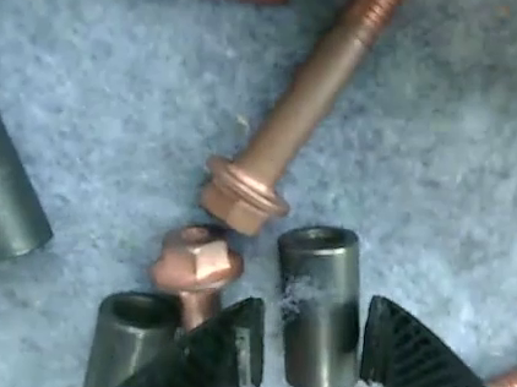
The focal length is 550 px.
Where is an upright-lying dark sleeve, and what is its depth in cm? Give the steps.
Position in the image: (319, 309)
Edges: (282, 314), (358, 314)
Span in pixels = 358 - 282 = 76 px
Physical span: about 1.6 cm
Distance from the camera = focal length * physical span / span in pixels = 550 * 1.6 / 76 = 11.6 cm
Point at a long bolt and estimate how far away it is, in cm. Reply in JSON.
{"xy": [319, 86], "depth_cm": 11.2}
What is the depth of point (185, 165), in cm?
12.4
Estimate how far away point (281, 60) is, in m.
0.118
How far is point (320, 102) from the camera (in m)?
0.112
